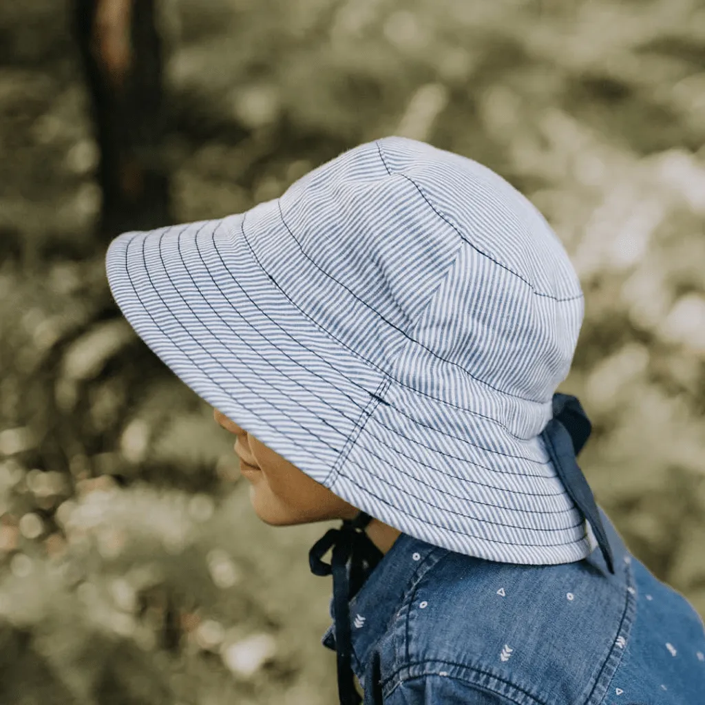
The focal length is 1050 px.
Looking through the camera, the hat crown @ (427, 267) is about fifty-two centimetres away.
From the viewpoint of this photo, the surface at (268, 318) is fifty-four centimetres away.
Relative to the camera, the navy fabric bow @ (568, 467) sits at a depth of fifty-eight centimetres.
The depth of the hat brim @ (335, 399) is fifty-two centimetres.
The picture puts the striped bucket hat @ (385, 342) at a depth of fifty-two centimetres.
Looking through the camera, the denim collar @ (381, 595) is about fifty-nine centimetres away.
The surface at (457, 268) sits fifty-two centimetres from the camera.
